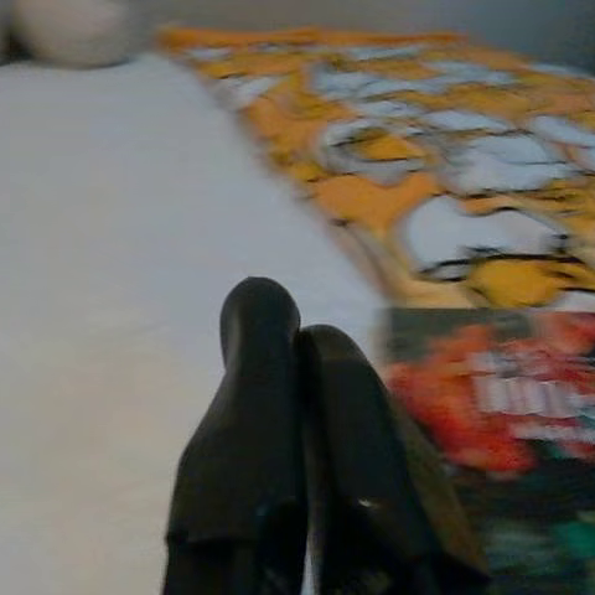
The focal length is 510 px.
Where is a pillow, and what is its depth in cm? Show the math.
Pixel: (83, 34)
Opposite edges: (17, 33), (135, 33)
Span in the image = 135 − 17 = 118 px
Actual span ≈ 20.3 cm
Distance from the camera = focal length × actual span ÷ span in the image = 510 × 20.3 ÷ 118 = 87.7 cm
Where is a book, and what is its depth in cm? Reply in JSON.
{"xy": [527, 399], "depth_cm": 26.4}
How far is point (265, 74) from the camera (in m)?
0.796
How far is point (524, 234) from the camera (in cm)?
41.6
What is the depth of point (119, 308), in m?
0.352
